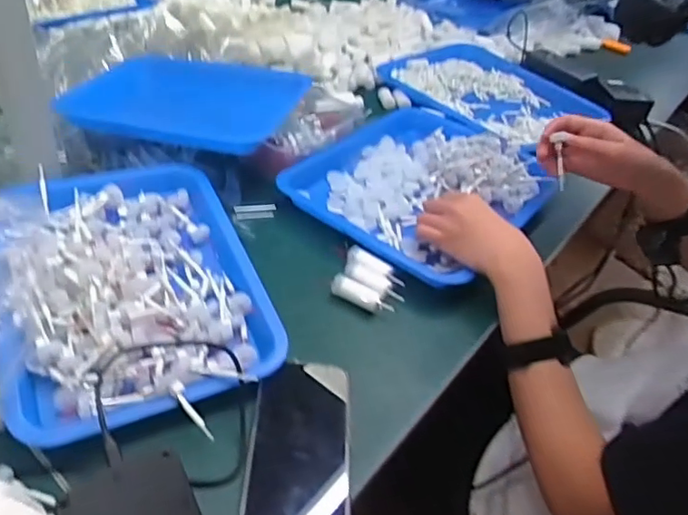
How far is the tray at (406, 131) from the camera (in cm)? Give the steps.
Edge pixels: (284, 170), (470, 281)
Actual span ≈ 28.3 cm
Span in the image = √((470 - 284)² + (281 - 170)²) = 217 px
Focal length ≈ 560 px
Distance from the camera = focal length · actual span / span in the image = 560 · 28.3 / 217 = 73.0 cm
